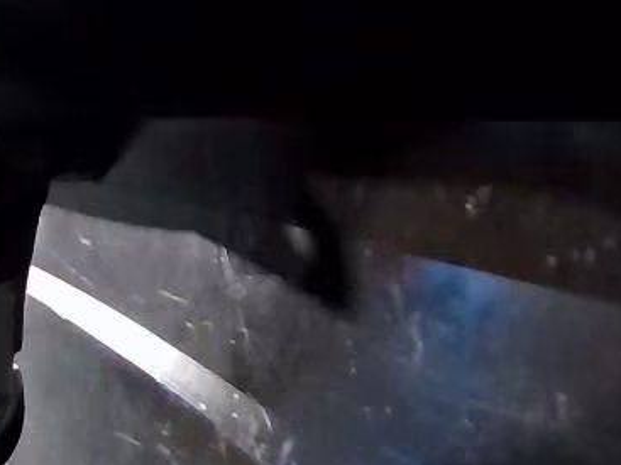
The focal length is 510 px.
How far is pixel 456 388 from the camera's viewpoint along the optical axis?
2.76 inches

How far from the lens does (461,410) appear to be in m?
0.070

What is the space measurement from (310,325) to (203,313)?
0.081 feet

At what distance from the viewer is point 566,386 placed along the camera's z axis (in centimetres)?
6.5

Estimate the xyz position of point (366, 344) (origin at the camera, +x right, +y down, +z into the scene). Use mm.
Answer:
(8, 16, 77)

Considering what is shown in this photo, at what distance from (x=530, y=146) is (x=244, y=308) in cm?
5.5

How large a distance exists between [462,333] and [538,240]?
1.5cm

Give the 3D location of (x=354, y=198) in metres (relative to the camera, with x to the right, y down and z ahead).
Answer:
(0.006, -0.005, 0.080)

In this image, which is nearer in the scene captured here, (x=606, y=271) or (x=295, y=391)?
(x=606, y=271)

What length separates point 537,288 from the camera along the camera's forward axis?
0.219 ft

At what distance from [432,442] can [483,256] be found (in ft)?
0.083

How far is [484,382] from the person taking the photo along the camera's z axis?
6.8 cm

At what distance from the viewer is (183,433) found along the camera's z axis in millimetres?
103

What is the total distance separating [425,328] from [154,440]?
3.23 inches

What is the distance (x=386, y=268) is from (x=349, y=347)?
1.3cm

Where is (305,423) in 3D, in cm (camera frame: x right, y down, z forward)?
(-0.1, 3.0, 8.2)

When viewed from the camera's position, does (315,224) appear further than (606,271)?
Yes

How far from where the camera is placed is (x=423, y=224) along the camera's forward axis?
73mm

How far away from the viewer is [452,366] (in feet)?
0.231

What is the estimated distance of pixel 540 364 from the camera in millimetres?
66
